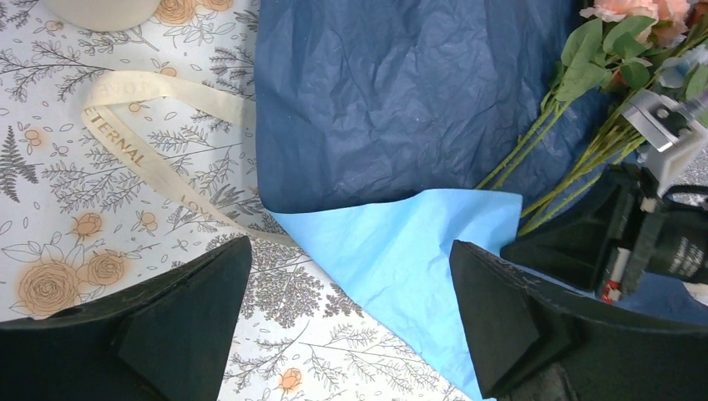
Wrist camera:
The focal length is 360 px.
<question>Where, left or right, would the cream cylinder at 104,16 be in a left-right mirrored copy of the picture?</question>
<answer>Right</answer>
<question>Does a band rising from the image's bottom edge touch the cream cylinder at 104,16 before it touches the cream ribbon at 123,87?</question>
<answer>No</answer>
